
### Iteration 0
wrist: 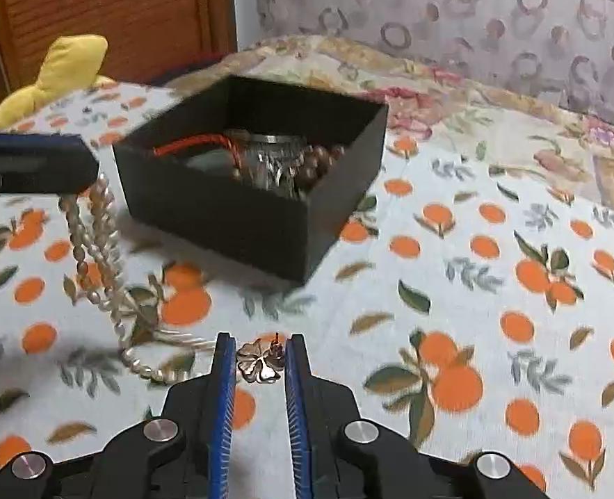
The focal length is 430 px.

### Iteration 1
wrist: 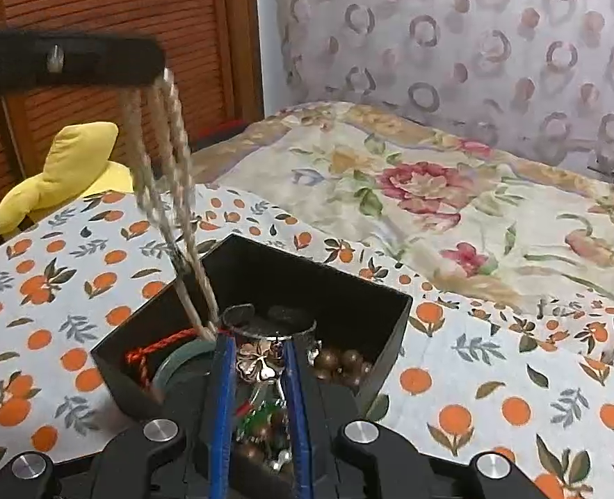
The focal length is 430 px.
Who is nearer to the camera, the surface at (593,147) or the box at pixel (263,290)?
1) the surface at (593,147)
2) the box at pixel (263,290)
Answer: 2)
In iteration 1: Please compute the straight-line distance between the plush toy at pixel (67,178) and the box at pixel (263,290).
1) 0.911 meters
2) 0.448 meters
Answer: 2)
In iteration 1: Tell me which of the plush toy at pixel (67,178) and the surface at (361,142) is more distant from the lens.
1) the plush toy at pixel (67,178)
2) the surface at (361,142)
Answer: 2)
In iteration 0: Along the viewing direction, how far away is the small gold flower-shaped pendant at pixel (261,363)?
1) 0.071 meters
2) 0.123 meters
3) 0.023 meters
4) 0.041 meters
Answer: 2)
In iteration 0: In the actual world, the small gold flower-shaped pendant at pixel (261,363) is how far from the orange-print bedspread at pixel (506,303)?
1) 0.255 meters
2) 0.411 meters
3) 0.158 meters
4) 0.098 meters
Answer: 3)
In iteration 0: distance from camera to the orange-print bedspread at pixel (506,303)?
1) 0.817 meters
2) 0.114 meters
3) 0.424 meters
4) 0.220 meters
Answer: 4)
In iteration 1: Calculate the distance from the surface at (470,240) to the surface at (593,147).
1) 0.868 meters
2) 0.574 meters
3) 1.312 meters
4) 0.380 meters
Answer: 3)
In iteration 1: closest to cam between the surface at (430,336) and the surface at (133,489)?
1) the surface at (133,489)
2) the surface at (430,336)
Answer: 1)
